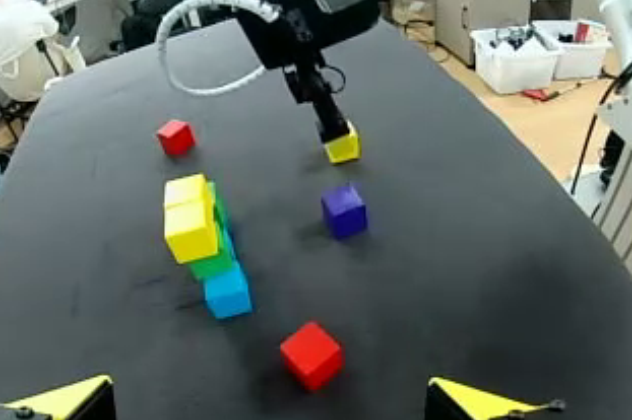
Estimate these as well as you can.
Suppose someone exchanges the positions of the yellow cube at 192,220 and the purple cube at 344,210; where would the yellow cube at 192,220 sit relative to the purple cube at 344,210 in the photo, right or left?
right
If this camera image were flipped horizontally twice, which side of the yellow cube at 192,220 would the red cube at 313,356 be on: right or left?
right
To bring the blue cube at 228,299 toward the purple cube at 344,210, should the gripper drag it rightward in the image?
yes
